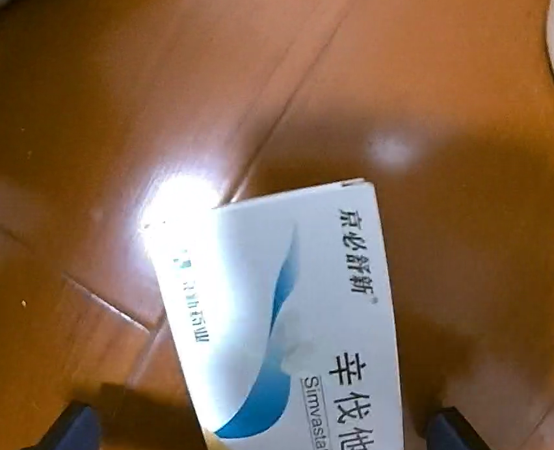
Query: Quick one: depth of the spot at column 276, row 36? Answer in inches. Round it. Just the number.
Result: 5
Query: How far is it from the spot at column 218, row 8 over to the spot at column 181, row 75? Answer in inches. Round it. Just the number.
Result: 1
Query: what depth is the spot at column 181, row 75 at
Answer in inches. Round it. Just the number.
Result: 5
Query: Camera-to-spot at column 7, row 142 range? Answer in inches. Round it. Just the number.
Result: 5
